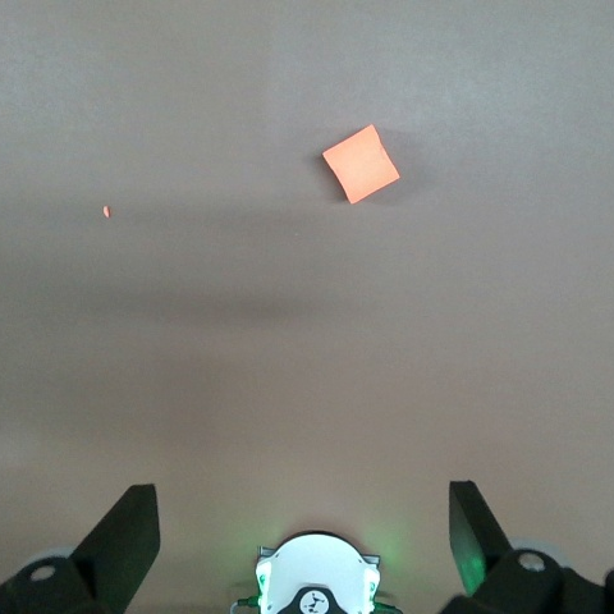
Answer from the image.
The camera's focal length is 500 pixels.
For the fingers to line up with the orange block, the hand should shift 4.2 centimeters right.
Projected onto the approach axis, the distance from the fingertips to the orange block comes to 41.2 centimeters.
